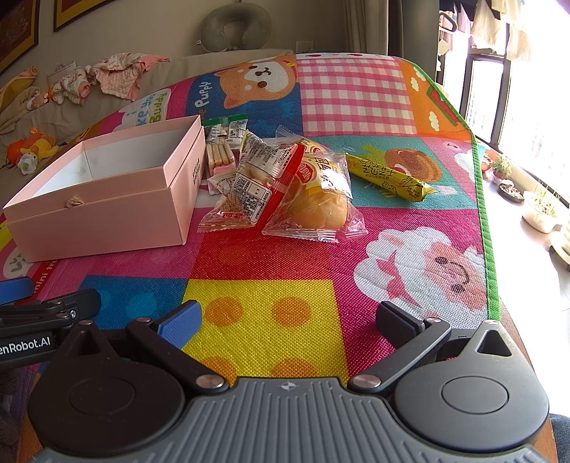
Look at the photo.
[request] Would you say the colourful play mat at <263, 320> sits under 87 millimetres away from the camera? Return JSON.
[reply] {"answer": false}
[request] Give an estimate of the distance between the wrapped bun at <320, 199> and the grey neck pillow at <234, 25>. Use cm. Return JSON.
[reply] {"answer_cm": 120.7}
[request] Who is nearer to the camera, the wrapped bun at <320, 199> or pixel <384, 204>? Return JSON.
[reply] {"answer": "wrapped bun at <320, 199>"}
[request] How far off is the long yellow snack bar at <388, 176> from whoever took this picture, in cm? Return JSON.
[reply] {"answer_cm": 27.3}
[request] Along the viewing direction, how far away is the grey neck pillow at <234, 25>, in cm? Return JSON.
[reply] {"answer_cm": 89.4}
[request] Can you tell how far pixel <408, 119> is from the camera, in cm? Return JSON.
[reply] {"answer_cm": 39.3}
